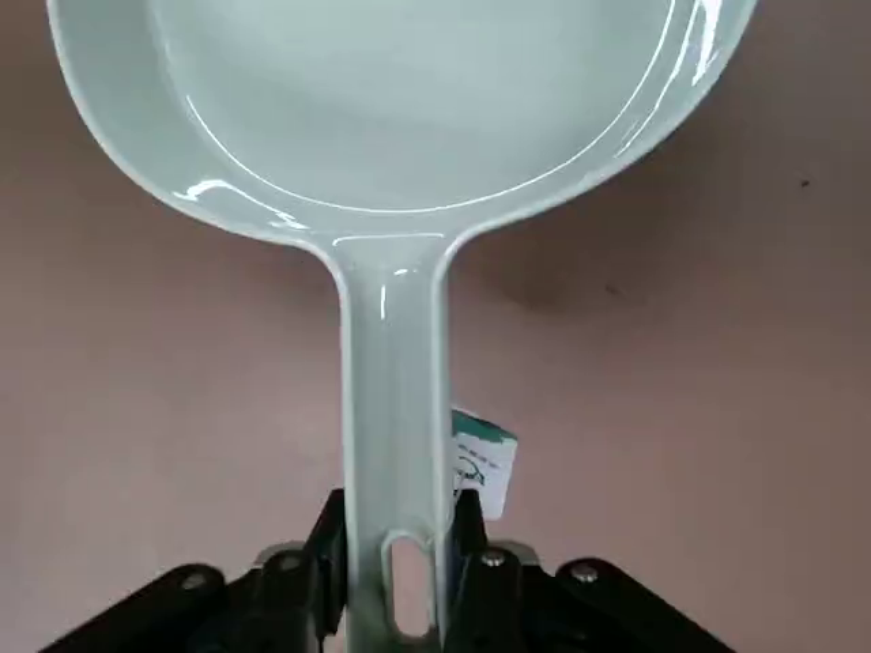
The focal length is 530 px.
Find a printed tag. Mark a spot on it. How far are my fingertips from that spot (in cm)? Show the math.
Where the fingertips would meet: pixel (408, 513), depth ≈ 15.6 cm
Printed tag: pixel (485, 445), depth ≈ 23.0 cm
Ahead = object depth - fingertip depth = 23.0 - 15.6 = 7.4 cm
Right of the fingertips ≈ 2.9 cm
Down from the fingertips ≈ -0.4 cm
Distance = √(ahead² + right² + down²) = √(7.4² + 2.9² + (-0.4)²) = 8.0 cm
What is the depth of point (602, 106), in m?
0.18
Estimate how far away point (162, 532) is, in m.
0.34
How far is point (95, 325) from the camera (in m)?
0.32
